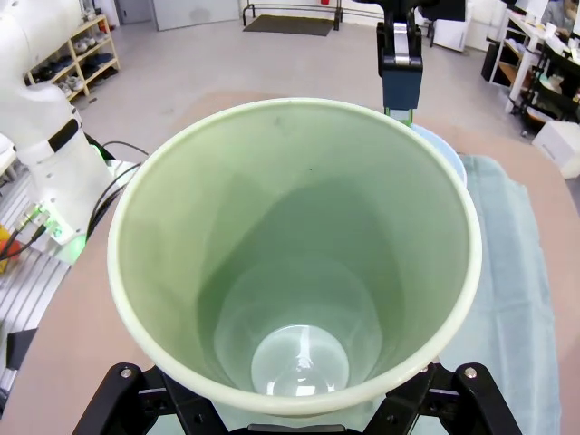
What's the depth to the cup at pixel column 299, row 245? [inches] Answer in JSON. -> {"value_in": 5.9}
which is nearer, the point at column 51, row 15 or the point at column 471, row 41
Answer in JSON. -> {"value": "point at column 51, row 15"}
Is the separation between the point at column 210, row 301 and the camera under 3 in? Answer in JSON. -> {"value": false}
